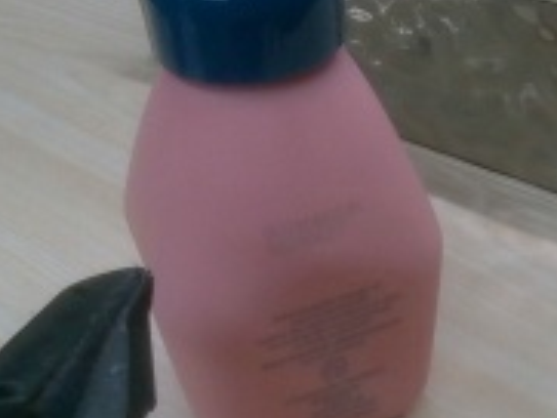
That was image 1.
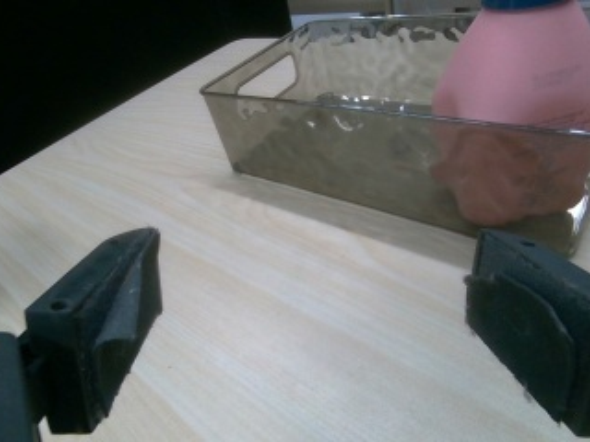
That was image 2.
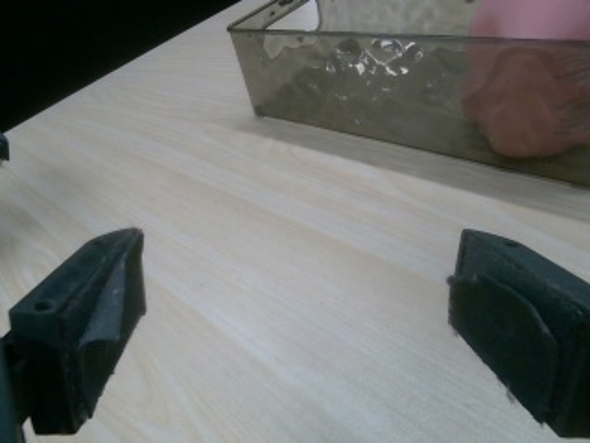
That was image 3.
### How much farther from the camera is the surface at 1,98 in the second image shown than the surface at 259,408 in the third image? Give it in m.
0.613 metres.

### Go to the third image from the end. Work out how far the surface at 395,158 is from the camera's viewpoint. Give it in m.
0.144 metres.

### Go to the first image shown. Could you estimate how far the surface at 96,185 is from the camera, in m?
0.299 metres.

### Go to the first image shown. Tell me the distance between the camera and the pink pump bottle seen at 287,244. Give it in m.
0.136 metres.

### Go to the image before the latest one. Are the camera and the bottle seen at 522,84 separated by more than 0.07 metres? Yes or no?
Yes.

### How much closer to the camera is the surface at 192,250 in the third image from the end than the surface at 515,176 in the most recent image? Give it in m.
0.106 metres.

